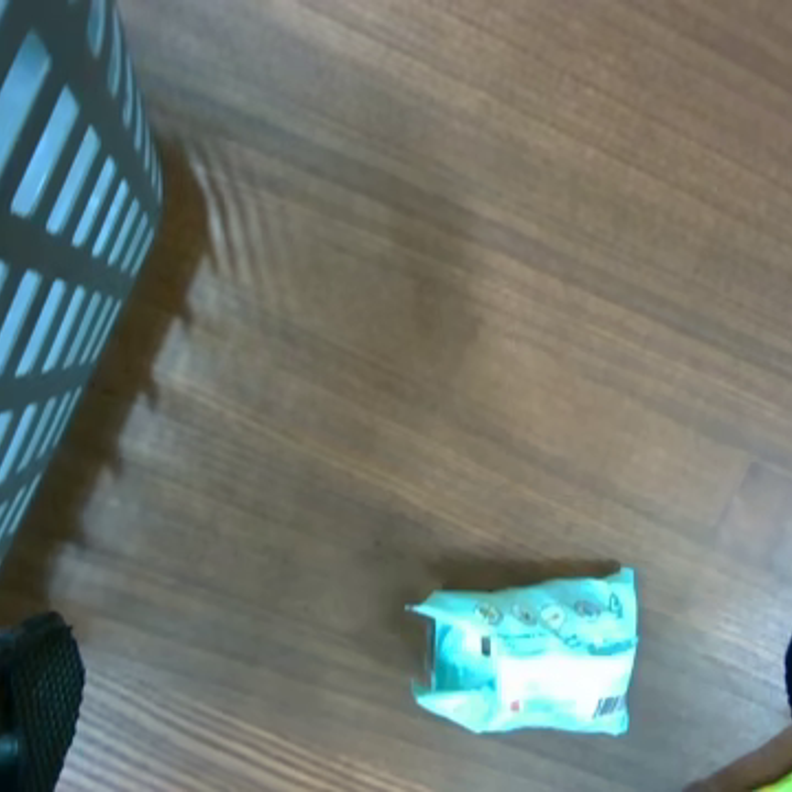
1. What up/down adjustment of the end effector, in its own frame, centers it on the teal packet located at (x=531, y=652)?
down 16.6 cm
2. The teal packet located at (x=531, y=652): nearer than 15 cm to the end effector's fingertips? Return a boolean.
false
